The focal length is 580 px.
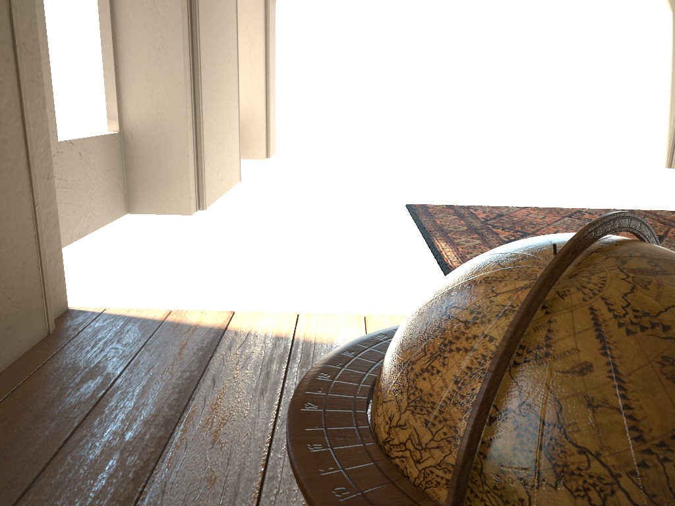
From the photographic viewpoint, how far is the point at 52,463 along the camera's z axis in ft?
8.83

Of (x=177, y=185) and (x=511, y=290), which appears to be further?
(x=177, y=185)

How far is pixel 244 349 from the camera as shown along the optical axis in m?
3.95

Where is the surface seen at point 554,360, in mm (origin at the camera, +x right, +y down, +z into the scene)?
(352, 155, 951)

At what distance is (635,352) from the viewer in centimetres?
92

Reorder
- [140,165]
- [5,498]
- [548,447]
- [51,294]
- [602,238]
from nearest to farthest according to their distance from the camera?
[548,447] < [602,238] < [5,498] < [51,294] < [140,165]

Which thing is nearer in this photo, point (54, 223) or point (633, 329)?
point (633, 329)

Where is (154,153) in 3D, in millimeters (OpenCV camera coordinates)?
(-2528, -1533, 8078)

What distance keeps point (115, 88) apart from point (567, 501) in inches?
319

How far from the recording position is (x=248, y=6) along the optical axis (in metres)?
14.8

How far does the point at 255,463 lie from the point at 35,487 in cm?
94

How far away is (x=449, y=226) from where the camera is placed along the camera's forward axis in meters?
7.89

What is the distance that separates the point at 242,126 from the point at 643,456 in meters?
15.6

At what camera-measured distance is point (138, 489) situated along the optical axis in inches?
99.4

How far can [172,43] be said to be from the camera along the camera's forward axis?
25.2ft

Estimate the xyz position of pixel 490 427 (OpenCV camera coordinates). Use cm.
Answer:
(25, 27, 96)

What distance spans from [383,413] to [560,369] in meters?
0.39

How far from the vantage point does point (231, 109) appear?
1060 cm

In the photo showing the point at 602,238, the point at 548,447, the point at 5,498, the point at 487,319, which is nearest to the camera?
the point at 548,447

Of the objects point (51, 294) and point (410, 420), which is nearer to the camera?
point (410, 420)

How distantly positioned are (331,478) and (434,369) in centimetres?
27

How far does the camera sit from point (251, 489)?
2549 mm

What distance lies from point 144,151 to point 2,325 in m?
4.95
